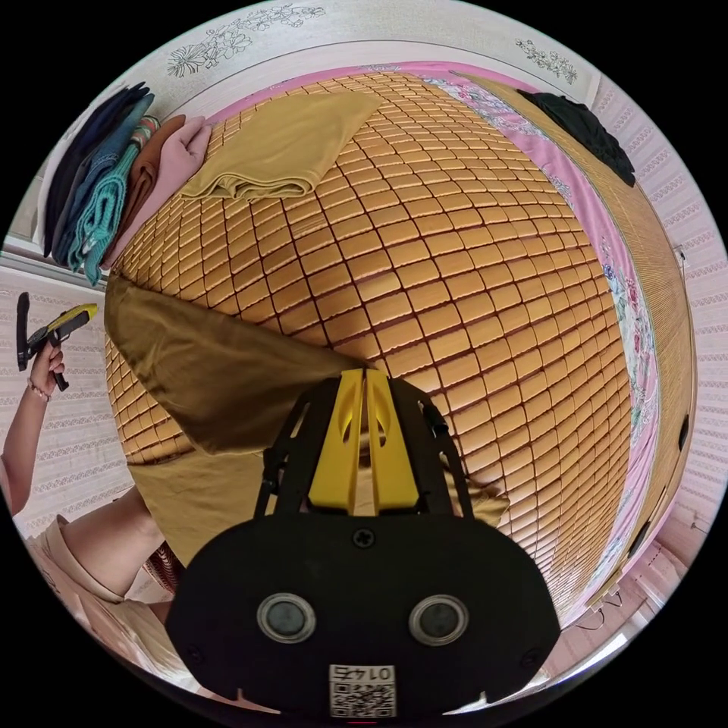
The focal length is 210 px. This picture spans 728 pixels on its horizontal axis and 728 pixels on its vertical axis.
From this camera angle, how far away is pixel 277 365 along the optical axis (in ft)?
0.554

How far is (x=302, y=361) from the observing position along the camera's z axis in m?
0.168

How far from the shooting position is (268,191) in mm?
165

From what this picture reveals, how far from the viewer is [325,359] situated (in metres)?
0.168

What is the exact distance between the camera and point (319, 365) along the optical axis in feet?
0.550

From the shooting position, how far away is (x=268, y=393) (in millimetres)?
175

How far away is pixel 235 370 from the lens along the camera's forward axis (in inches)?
6.82

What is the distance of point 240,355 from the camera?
0.169 metres

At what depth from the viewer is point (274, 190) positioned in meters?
0.164
